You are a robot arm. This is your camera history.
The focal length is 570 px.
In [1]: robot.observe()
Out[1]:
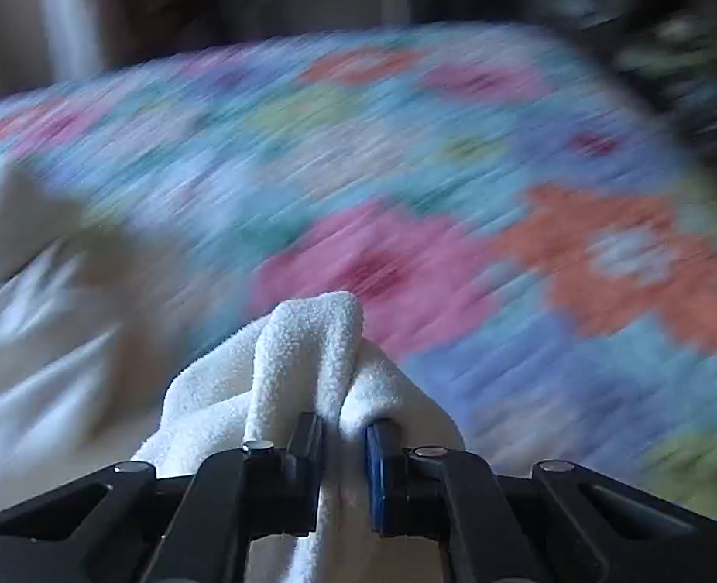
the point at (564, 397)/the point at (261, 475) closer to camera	point at (261, 475)
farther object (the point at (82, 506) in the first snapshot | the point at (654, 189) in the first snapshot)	point at (654, 189) in the first snapshot
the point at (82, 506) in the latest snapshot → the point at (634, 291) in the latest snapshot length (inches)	12.1
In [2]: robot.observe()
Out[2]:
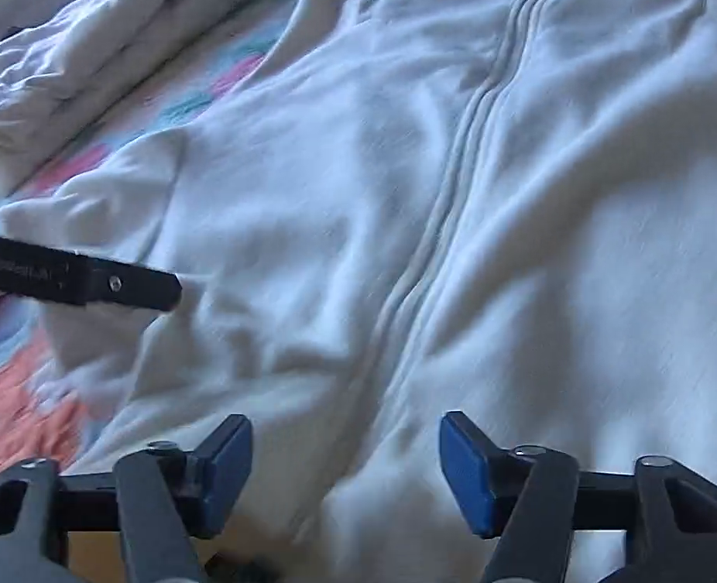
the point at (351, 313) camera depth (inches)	9.8
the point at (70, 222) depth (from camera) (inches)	15.2
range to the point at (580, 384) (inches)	7.4
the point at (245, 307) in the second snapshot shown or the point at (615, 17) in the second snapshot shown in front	point at (245, 307) in the second snapshot shown
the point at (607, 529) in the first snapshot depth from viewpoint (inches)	2.7
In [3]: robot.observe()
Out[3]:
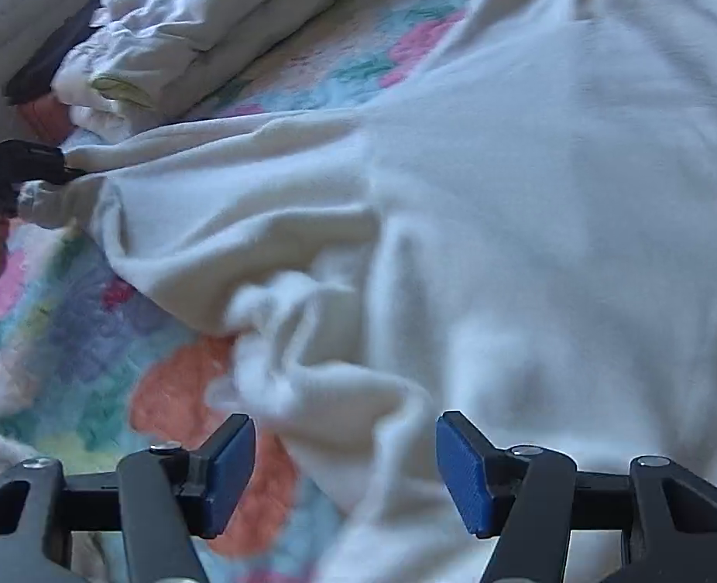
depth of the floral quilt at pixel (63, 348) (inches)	16.6
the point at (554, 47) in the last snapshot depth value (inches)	14.7
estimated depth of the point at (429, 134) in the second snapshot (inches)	12.3
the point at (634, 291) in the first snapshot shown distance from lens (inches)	12.1
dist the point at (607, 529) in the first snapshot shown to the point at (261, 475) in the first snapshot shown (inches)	2.2
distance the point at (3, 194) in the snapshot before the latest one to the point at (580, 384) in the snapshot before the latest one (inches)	25.6
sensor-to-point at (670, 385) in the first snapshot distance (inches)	10.0
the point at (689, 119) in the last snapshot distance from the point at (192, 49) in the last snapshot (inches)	19.3
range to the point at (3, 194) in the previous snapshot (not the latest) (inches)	23.0
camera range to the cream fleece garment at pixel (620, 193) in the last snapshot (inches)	10.9
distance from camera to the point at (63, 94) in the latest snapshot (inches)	26.1
